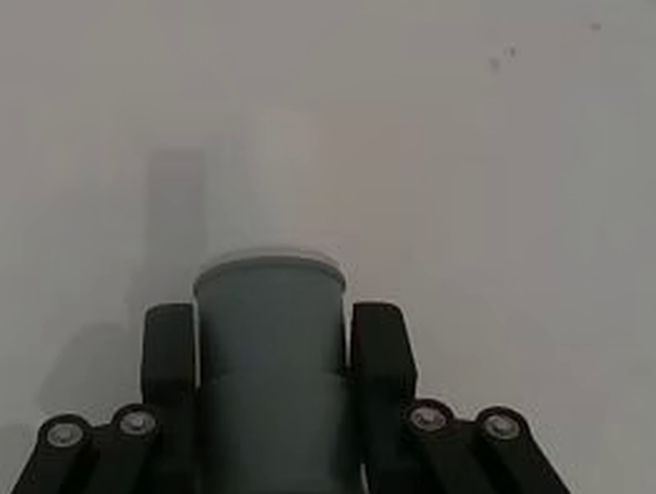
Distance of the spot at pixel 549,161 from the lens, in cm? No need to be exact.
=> 23 cm
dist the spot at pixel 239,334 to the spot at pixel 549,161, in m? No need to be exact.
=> 0.10 m
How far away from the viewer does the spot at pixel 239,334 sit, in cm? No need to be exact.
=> 16 cm
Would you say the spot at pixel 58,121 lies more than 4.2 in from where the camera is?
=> yes
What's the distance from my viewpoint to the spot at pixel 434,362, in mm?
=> 202 mm
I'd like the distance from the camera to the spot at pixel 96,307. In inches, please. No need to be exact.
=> 8 in
